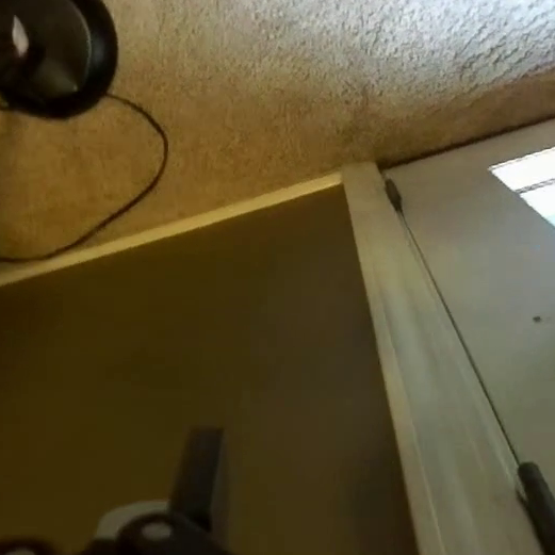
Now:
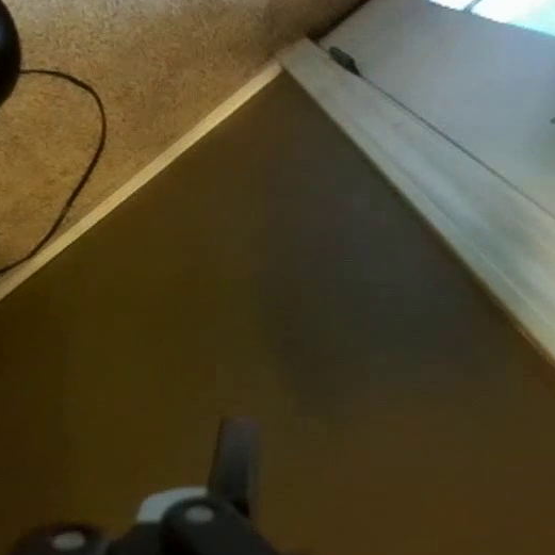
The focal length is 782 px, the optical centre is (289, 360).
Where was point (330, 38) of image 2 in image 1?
[393, 172]
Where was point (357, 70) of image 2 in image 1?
[400, 208]
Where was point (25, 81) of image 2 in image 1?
[106, 104]
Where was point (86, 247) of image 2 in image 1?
[97, 270]
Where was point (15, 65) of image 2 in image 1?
[103, 87]
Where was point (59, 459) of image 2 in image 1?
out of view
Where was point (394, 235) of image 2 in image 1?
[349, 366]
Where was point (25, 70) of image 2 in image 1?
[110, 95]
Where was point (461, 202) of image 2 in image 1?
[419, 359]
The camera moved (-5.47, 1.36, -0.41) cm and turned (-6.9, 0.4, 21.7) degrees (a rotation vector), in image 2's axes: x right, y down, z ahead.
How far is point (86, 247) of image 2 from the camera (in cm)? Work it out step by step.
Match in image 1: (97, 270)
Lens distortion: small
Corrected for the turn = (97, 270) rotated by (6.9, -0.4, -21.7) degrees = (50, 255)
Disparity in x = 50 − 86 = -36 px
Pixels from centre = 50 − 289 = -239 px
Depth = (focal length × move right − pixels from centre × move ahead) / disparity = (782 × (-5.47) − (-239) × (-0.41)) / (-36) = (-4277.54 − 97.99) / (-36) = -4375.53 / (-36) = 121.5 cm
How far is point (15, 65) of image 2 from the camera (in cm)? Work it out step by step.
Match in image 1: (103, 87)
Lens distortion: small
Corrected for the turn = (103, 87) rotated by (6.9, -0.4, -21.7) degrees = (-21, 73)
Disparity in x = -21 − 15 = -36 px
Pixels from centre = -21 − 289 = -310 px
Depth = (focal length × move right − pixels from centre × move ahead) / disparity = (782 × (-5.47) − (-310) × (-0.41)) / (-36) = (-4277.54 − 127.1) / (-36) = -4404.64 / (-36) = 122.4 cm
